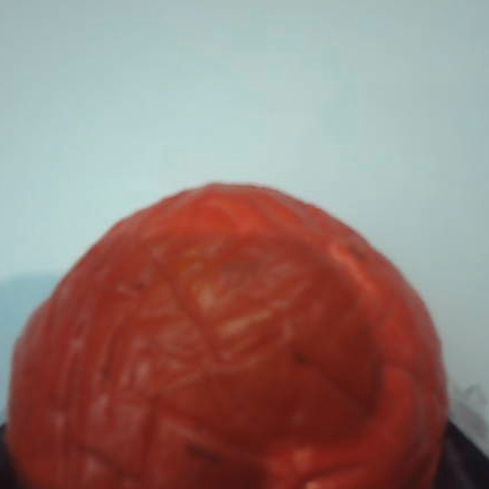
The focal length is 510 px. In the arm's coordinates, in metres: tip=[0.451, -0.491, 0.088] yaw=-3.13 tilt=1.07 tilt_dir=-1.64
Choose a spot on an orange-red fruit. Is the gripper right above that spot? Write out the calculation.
Orange-red fruit: at (230, 350)
Going straight down, the gripper lands at: (226, 433)
Gap right in the image ≈ -0.002 m
Gap up in the image ≈ 0.005 m
Image right, in the arm's axes = (cos(yaw), sin(yaw)) = (cos(-3.13), sin(-3.13)) = (-1.000, -0.012)
Image up, in the arm's axes = (-sin(yaw), cos(yaw)) = (0.012, -1.000)
Move = gap right × image right + gap up × image up = -0.002 × (-1.000, -0.012) + 0.005 × (0.012, -1.000) = (0.002, -0.005) m
Target = tip + move = (0.451, -0.491) + (0.002, -0.005) = (0.453, -0.496) m
Length of the move = √(0.002² + (-0.005)²) = 0.005 m
Lined up (within 0.02 m)? 0.005 < 0.02, so yes
